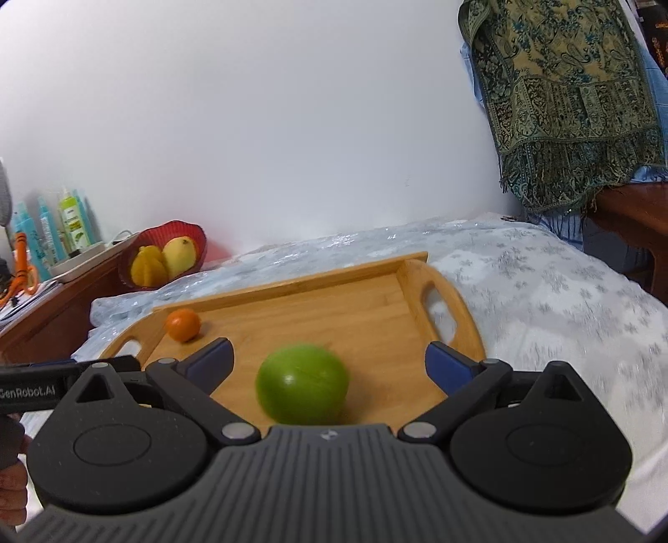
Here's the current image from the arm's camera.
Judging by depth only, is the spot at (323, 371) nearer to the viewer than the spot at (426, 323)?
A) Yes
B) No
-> A
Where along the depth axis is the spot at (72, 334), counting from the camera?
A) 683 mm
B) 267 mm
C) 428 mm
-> C
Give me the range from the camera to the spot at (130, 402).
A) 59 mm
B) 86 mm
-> A
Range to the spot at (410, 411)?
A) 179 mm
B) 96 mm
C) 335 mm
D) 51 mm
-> A
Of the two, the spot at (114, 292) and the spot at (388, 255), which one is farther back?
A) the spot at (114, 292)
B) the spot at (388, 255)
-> A
